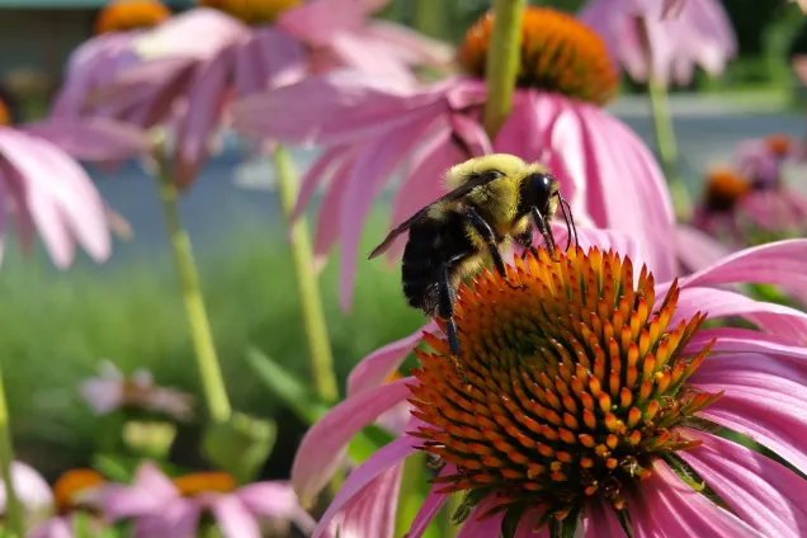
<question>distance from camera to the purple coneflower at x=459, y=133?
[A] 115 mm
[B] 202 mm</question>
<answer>B</answer>
